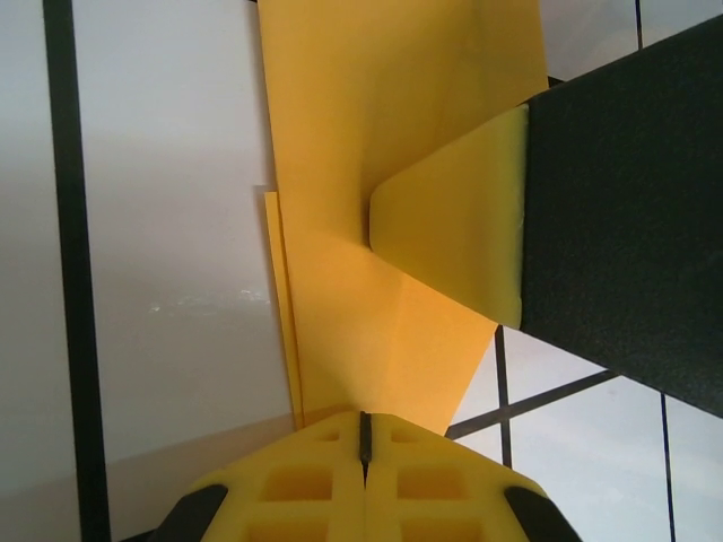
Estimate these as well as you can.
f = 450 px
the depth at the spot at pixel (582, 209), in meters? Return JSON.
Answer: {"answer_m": 0.065}
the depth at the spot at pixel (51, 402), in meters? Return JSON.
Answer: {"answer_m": 0.068}
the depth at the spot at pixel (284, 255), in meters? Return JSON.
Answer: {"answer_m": 0.090}
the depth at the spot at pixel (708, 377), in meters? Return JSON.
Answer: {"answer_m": 0.062}
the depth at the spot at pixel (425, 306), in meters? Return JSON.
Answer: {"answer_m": 0.109}
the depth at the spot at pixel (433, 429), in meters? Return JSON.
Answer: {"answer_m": 0.110}
